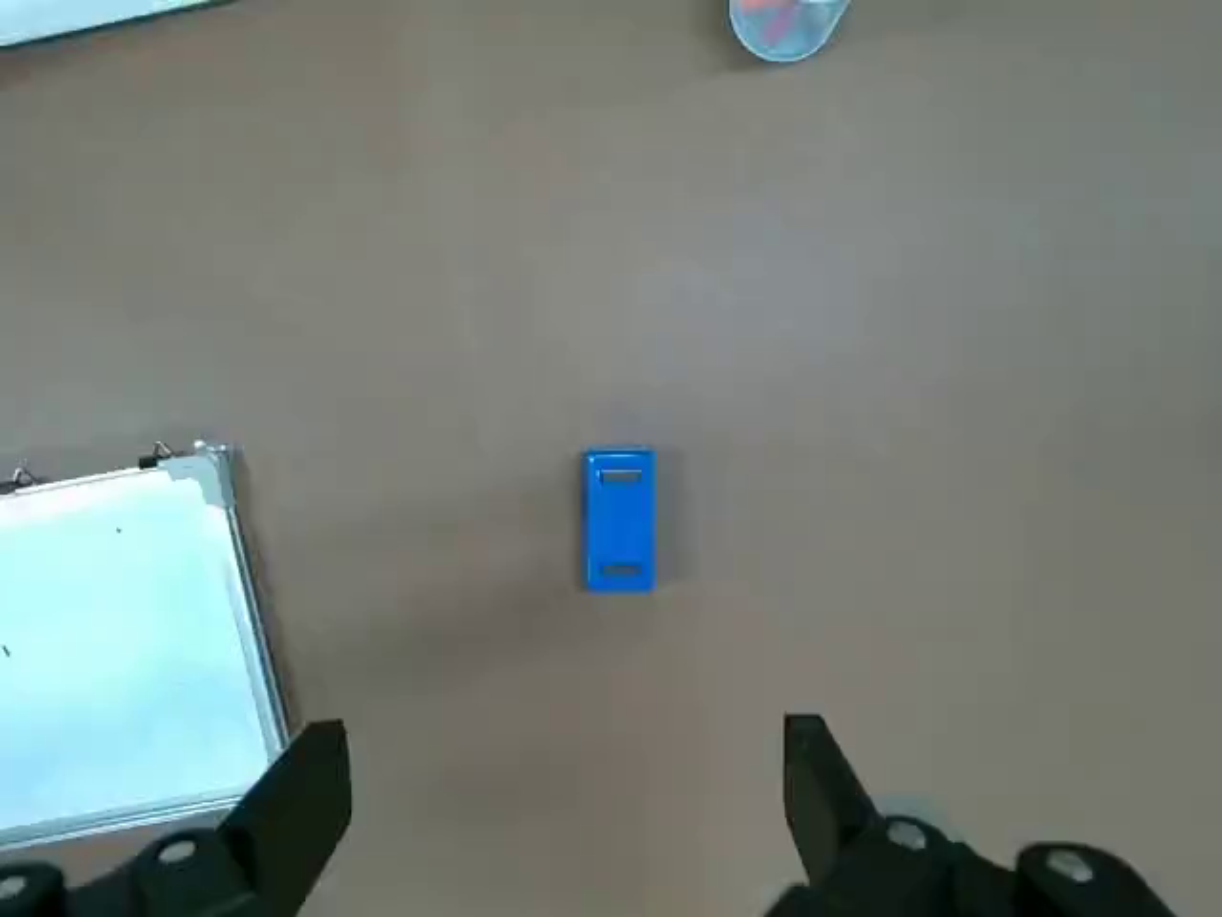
**Question:** How long do you think the eraser is? Tell me briefly.
**Answer:** Best guess, 4.3 inches.

**Question:** Verify: width of the eraser > 1 inch?
**Answer:** yes

